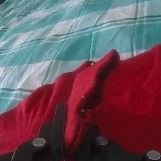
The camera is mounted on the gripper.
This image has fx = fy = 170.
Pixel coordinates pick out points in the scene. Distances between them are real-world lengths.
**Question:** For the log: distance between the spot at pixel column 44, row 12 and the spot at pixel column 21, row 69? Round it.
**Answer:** They're about 0.33 metres apart.

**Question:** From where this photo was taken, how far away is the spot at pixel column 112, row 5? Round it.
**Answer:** I'd estimate 0.41 metres.

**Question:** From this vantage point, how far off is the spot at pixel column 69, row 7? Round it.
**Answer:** Its depth is about 0.54 metres.

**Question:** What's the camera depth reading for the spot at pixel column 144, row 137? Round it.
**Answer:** The depth is 0.18 metres.

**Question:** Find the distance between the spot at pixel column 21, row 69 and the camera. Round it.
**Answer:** About 0.40 metres.

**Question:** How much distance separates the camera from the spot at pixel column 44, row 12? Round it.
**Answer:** I'd say 0.62 metres.

